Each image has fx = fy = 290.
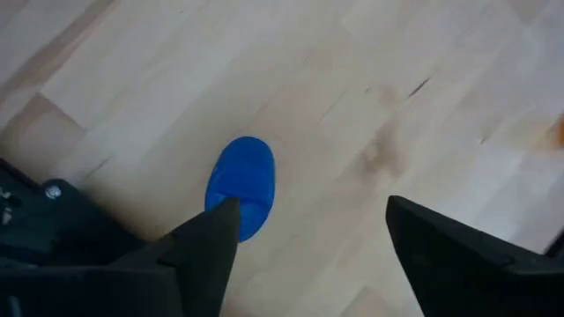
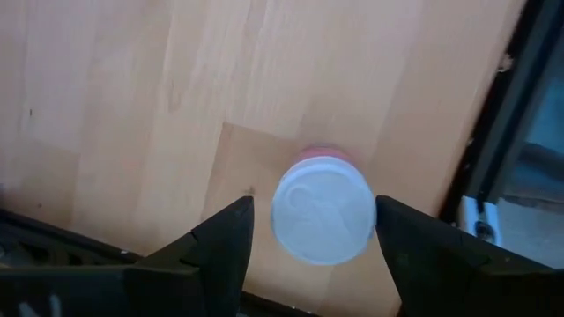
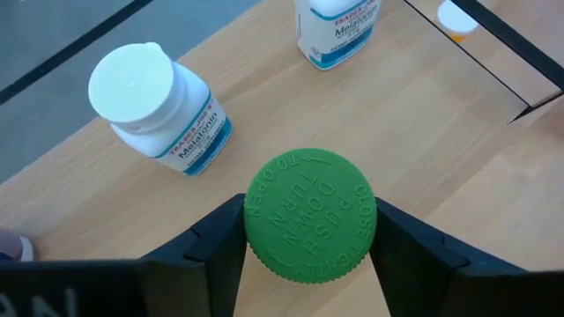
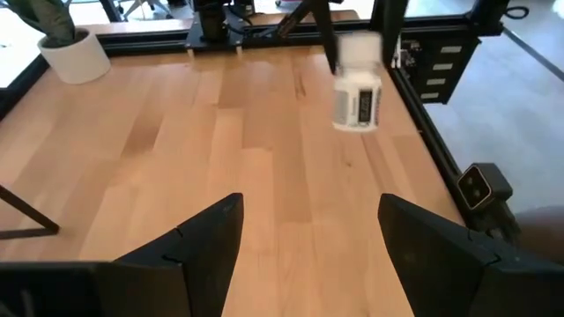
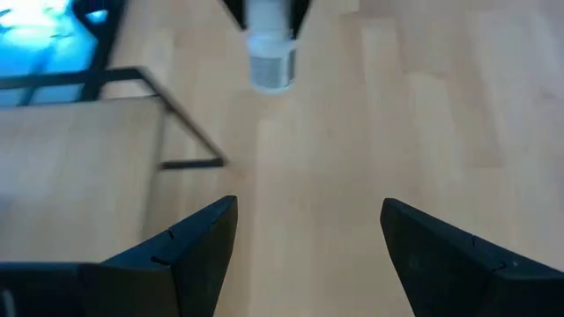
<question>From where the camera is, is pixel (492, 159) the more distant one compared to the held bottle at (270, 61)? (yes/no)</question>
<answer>Yes</answer>
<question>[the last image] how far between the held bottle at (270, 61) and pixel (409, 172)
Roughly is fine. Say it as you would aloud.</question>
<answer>Twenty-two centimetres</answer>
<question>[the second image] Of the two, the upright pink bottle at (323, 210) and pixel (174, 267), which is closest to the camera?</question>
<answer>Pixel (174, 267)</answer>
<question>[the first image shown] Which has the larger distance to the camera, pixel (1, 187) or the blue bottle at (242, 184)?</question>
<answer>Pixel (1, 187)</answer>
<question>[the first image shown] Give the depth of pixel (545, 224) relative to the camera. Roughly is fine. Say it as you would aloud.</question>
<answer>Thirty-two centimetres</answer>
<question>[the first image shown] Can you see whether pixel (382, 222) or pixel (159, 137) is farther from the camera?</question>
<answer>Pixel (382, 222)</answer>
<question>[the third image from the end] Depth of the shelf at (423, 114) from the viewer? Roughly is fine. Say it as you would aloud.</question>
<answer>Twenty centimetres</answer>
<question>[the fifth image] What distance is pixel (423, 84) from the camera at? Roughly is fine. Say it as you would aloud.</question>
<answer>Thirty-seven centimetres</answer>
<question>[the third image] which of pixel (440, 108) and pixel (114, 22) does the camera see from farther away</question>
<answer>Pixel (114, 22)</answer>
